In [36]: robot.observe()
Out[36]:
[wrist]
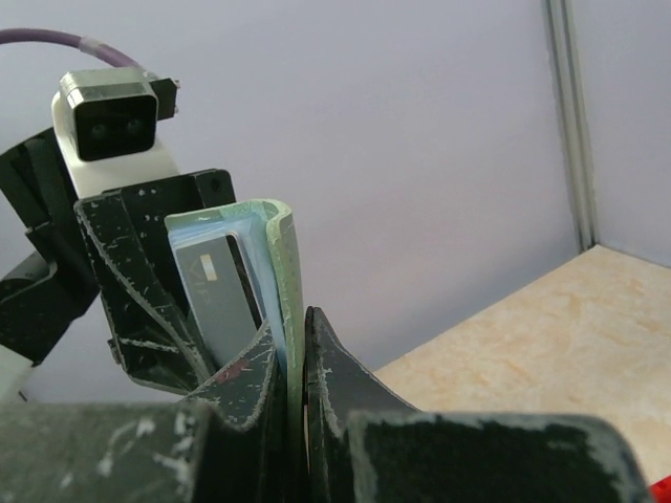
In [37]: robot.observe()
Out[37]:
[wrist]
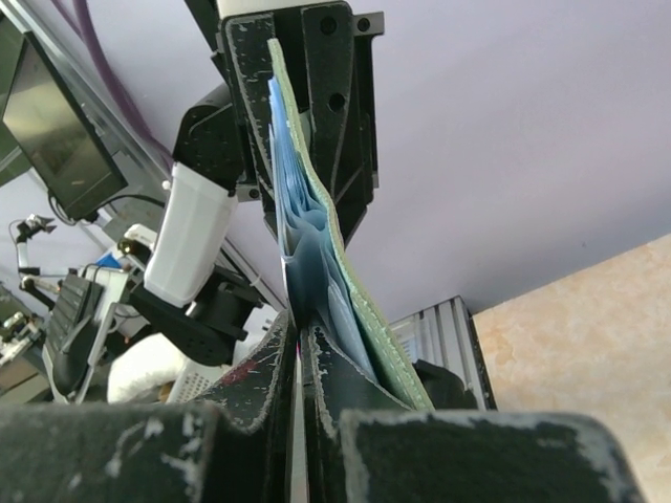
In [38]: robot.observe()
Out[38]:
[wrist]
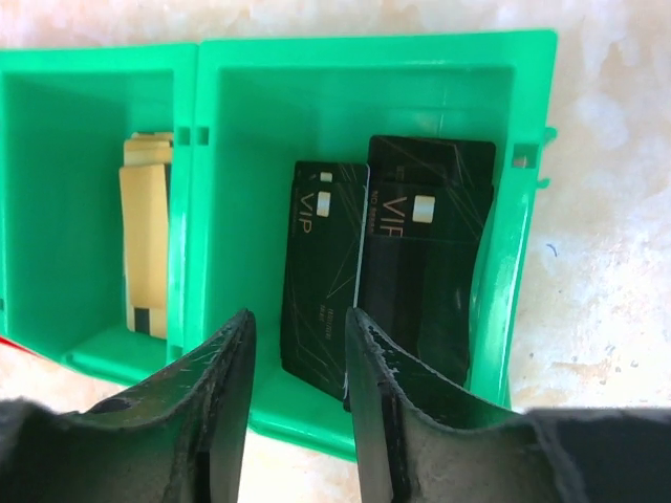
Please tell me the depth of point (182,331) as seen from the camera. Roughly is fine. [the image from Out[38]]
Roughly 18 cm from the viewpoint.

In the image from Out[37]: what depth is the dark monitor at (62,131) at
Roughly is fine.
The dark monitor at (62,131) sits about 59 cm away.

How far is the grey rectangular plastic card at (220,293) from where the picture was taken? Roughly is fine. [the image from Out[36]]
Looks like 17 cm.

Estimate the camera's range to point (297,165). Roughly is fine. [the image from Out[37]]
The camera is 13 cm from point (297,165).

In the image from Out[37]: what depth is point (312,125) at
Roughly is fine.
It's 20 cm away.

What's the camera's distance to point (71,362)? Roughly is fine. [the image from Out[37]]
Somewhere near 54 cm.

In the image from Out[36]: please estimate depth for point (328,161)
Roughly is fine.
Point (328,161) sits about 71 cm away.

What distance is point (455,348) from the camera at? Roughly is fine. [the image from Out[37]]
It's 72 cm away.

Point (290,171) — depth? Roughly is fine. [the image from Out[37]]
Point (290,171) sits about 12 cm away.

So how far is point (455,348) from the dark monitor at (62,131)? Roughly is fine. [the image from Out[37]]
Roughly 65 cm.

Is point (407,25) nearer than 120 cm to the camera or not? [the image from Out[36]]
yes

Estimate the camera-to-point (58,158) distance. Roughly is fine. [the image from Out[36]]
It's 27 cm away.

